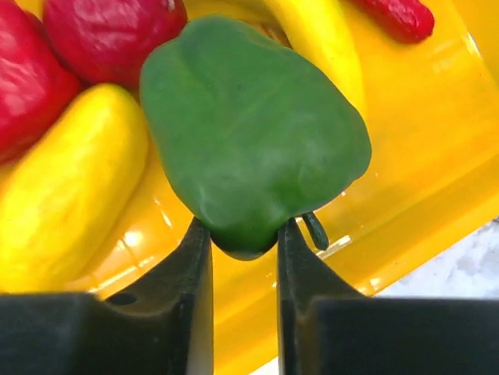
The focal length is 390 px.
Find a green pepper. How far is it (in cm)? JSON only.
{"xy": [255, 132], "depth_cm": 12.1}
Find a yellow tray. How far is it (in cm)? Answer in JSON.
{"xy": [463, 102], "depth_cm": 28.1}
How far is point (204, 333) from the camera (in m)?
0.074
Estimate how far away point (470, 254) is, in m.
0.276
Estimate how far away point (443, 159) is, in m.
0.275
